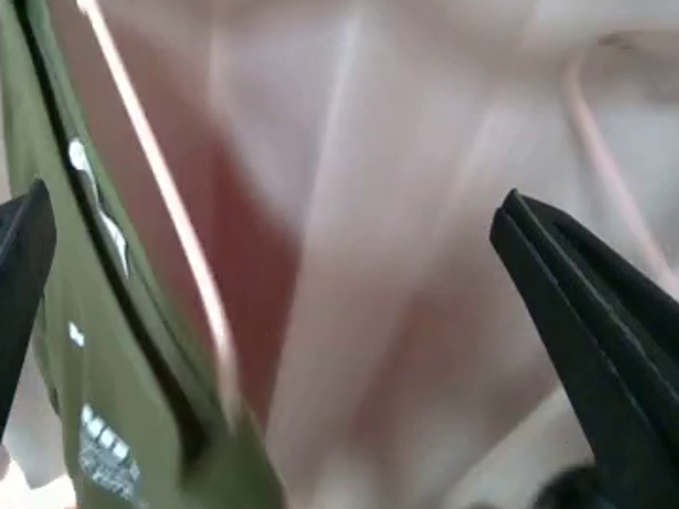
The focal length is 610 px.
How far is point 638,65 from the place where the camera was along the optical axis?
0.372m

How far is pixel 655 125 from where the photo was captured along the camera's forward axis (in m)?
0.402

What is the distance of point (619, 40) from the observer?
1.181 ft

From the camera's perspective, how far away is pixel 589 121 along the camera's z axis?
40.0 centimetres
